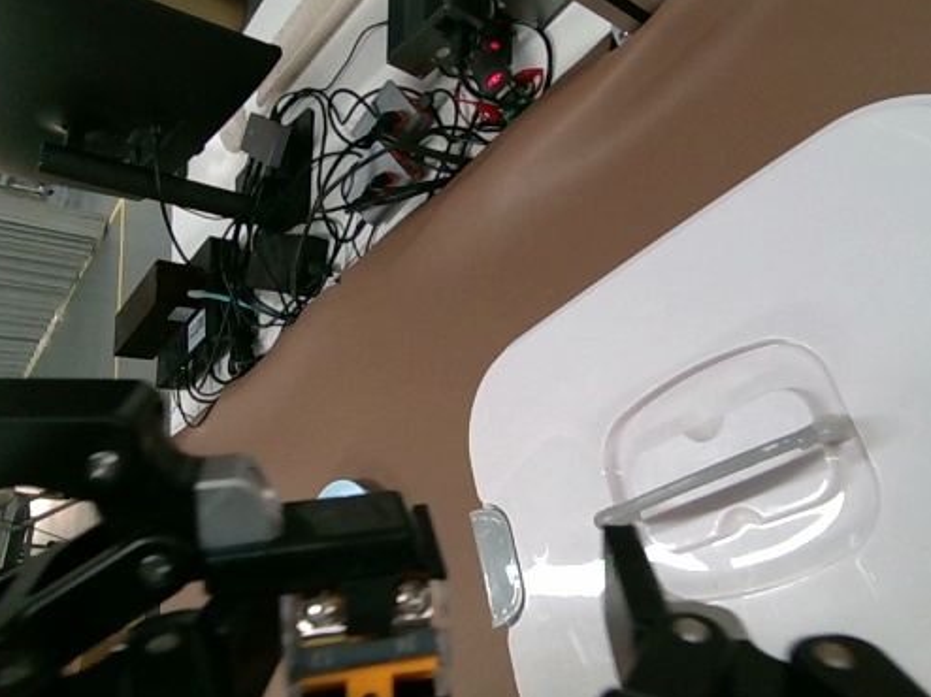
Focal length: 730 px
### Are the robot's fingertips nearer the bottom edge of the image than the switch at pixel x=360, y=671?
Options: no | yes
no

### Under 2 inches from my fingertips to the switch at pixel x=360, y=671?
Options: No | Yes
Yes

